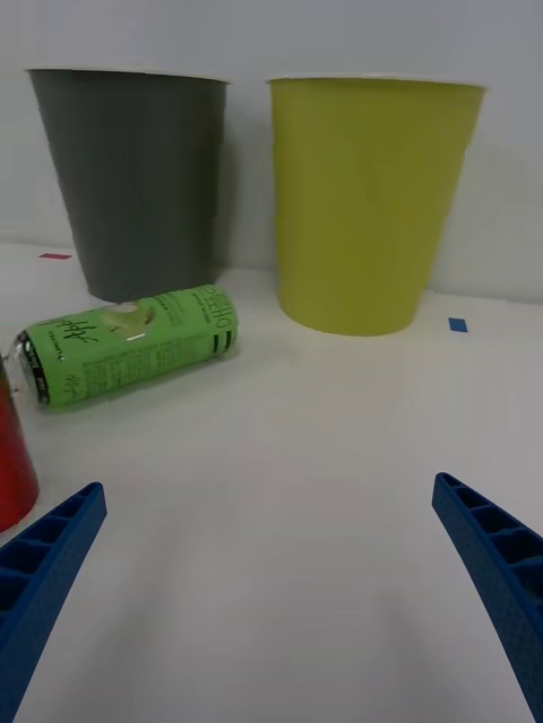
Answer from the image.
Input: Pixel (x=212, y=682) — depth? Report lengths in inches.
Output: Pixel (x=212, y=682) sits about 7.1 in away.
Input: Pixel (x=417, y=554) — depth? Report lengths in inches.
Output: Pixel (x=417, y=554) sits about 9.3 in away.
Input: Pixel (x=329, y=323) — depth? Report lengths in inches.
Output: Pixel (x=329, y=323) sits about 18.2 in away.
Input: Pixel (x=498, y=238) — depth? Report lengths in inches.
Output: Pixel (x=498, y=238) sits about 21.5 in away.
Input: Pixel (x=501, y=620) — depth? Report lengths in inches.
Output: Pixel (x=501, y=620) sits about 4.1 in away.
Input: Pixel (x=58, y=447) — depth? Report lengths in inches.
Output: Pixel (x=58, y=447) sits about 11.6 in away.
